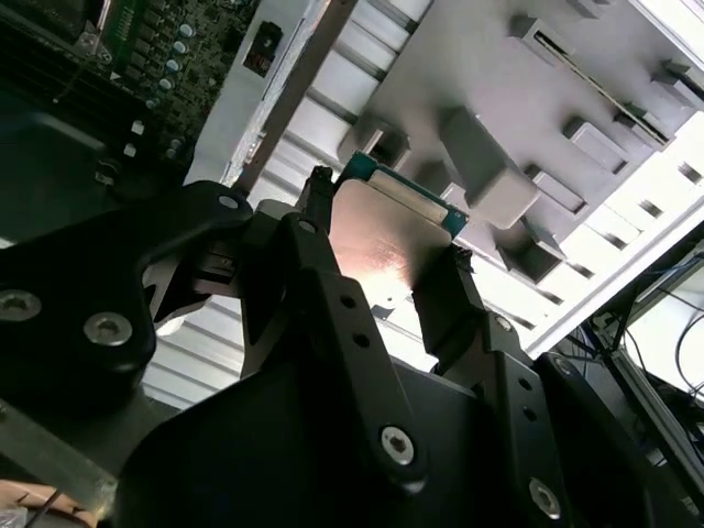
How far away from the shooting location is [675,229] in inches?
15.67

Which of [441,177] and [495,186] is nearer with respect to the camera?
[495,186]

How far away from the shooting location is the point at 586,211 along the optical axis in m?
0.383

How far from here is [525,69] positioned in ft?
1.058

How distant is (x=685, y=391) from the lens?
1.532m

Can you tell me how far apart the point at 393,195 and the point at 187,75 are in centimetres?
24.7

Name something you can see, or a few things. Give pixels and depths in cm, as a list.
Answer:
- cpu (385, 233): 14.3 cm

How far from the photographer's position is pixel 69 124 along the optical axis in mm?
335

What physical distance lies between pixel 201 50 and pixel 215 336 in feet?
0.961

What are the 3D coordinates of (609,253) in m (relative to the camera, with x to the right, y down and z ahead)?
(0.249, -0.008, 0.414)

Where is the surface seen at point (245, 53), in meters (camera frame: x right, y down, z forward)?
(-0.041, -0.082, 0.171)

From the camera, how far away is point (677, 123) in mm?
340

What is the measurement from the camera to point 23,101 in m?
0.324

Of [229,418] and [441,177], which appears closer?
[229,418]

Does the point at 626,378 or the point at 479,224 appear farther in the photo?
the point at 626,378

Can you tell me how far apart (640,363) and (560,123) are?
1.463 m

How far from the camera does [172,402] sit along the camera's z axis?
536 millimetres

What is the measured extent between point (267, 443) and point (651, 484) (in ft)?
0.240
